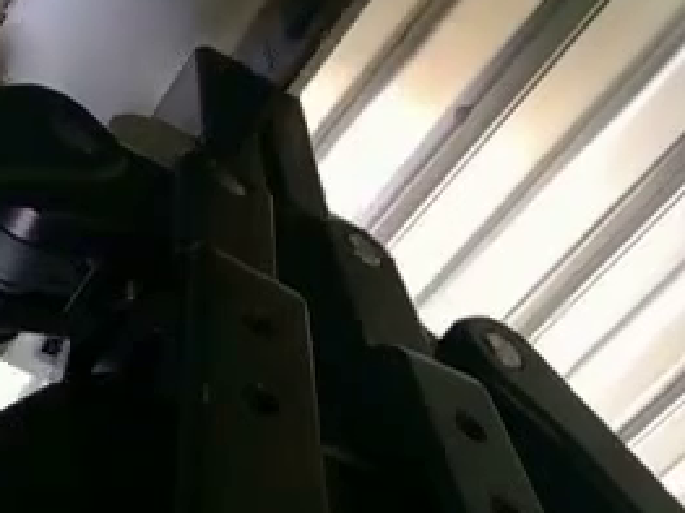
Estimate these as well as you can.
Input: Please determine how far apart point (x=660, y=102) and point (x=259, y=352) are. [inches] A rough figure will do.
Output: Approximately 5 in
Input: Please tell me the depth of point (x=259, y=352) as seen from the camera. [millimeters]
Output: Approximately 88 mm
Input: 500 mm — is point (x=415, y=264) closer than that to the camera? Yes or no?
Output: Yes
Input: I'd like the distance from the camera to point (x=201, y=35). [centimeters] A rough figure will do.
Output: Approximately 16 cm
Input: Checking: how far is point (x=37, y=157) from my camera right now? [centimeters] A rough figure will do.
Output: Approximately 10 cm
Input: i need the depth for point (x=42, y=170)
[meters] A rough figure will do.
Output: Approximately 0.10 m
